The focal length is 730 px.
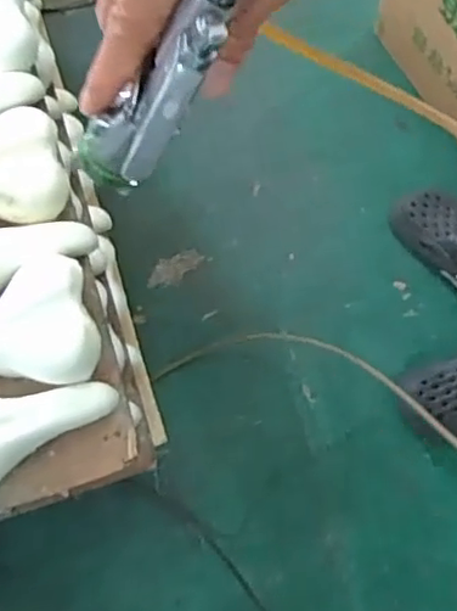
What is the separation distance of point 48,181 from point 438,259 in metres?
0.679

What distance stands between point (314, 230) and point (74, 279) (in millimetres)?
575

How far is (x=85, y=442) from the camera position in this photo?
37.12 inches

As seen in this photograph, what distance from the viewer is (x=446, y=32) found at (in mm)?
1188

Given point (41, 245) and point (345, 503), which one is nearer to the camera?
point (41, 245)

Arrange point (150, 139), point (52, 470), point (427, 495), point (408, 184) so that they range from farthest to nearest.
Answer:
1. point (408, 184)
2. point (427, 495)
3. point (52, 470)
4. point (150, 139)

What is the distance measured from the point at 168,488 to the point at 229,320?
1.000 feet

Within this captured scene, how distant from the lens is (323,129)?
4.459 feet

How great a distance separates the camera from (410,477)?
3.996 feet

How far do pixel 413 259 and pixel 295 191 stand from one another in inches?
10.06

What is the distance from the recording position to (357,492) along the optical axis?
3.990 feet

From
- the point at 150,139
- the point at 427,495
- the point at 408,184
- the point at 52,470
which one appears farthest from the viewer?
the point at 408,184

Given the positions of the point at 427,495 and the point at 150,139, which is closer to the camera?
the point at 150,139

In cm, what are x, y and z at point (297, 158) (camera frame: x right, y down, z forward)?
(13.1, -28.0, 136.8)

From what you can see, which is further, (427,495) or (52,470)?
(427,495)

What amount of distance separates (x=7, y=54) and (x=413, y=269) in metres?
0.768

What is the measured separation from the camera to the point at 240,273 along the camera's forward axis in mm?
1353

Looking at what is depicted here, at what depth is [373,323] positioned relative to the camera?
129.6cm

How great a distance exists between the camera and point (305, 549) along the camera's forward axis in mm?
1193

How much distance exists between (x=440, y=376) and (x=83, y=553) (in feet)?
2.145

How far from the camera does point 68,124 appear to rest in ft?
3.923

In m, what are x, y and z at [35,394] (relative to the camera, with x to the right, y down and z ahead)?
(-0.235, 0.108, 0.913)

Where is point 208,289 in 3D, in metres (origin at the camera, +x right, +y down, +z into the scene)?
(-0.036, -0.031, 1.345)
